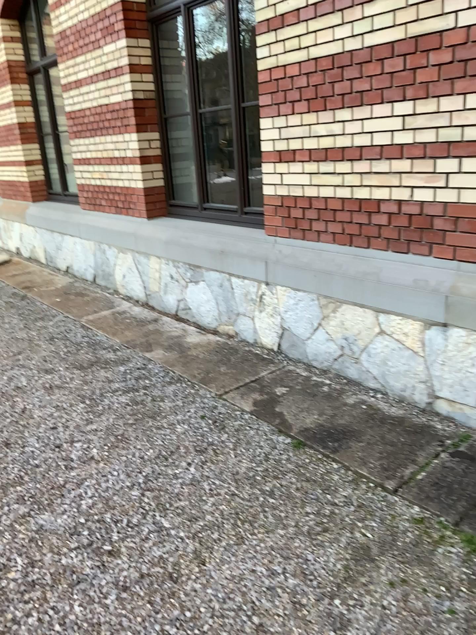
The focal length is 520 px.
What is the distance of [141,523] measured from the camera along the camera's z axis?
222 cm

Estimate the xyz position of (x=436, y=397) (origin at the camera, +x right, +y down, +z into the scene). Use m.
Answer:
(1.08, 0.47, 2.84)

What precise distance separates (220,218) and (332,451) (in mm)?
2767

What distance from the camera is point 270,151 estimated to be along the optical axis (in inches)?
135

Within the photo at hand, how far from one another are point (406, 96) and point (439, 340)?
1244 mm

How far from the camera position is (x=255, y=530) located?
213 centimetres

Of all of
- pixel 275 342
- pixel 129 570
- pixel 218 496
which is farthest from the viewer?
pixel 275 342

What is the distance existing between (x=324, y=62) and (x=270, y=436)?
82.6 inches

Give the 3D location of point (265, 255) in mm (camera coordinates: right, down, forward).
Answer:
(200, -388, 3695)

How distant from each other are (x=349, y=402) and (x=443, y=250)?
38.9 inches

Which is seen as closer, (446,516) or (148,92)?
(446,516)

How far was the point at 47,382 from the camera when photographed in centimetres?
367

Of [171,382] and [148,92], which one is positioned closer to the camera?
[171,382]

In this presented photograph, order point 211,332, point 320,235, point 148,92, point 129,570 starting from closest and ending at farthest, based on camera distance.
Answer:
1. point 129,570
2. point 320,235
3. point 211,332
4. point 148,92

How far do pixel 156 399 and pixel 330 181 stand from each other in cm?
172

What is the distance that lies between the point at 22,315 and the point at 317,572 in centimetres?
383

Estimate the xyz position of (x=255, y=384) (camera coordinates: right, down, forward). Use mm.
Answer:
(118, 474, 3359)

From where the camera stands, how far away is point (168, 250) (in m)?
4.53

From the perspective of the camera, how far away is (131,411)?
3174 millimetres

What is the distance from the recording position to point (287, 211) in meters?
3.51

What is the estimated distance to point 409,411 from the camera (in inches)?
112

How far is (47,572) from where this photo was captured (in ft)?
6.61

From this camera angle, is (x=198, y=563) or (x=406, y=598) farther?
(x=198, y=563)
